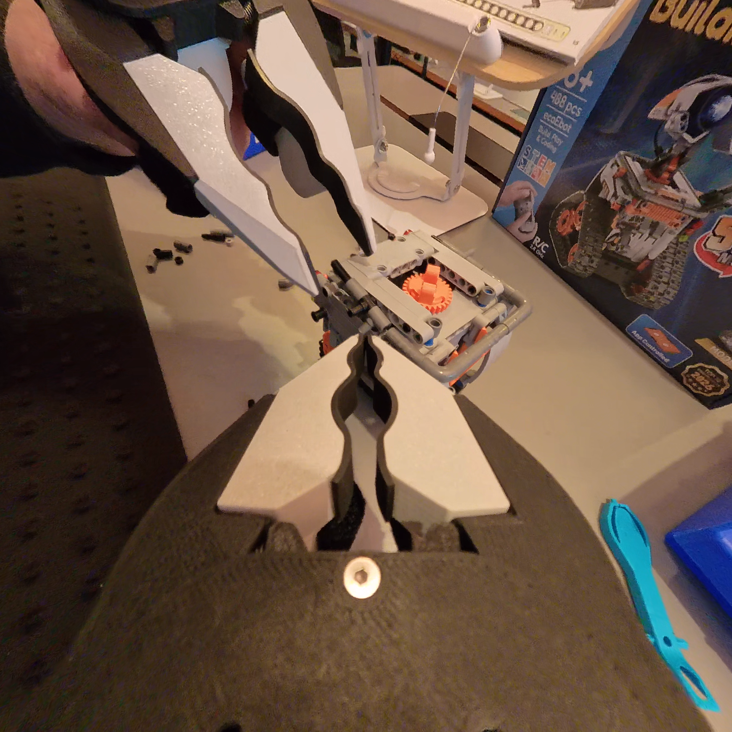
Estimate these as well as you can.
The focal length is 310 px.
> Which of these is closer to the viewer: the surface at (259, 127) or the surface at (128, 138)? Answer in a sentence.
Out of the surface at (259, 127) and the surface at (128, 138), closest to the camera is the surface at (128, 138).
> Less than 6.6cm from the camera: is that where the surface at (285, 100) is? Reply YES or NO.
NO
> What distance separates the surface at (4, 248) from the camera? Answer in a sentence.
The surface at (4, 248) appears at a camera distance of 27cm.
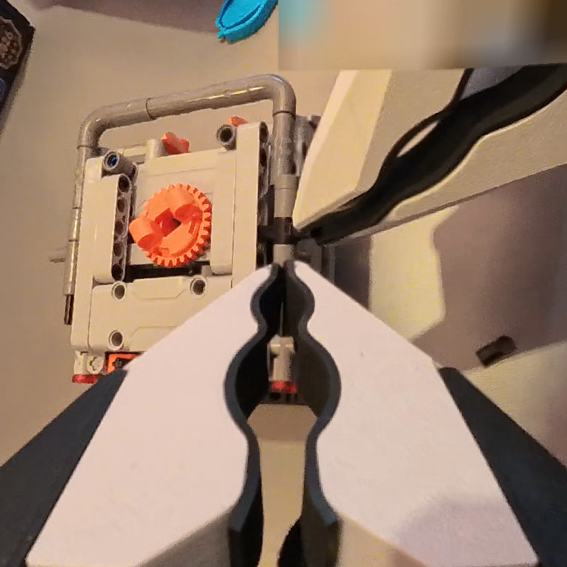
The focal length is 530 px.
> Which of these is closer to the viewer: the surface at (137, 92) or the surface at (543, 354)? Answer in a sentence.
Out of the surface at (137, 92) and the surface at (543, 354), closest to the camera is the surface at (543, 354).
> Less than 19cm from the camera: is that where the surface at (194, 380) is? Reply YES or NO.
YES
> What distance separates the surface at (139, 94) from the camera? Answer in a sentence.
The surface at (139, 94) appears at a camera distance of 34cm.
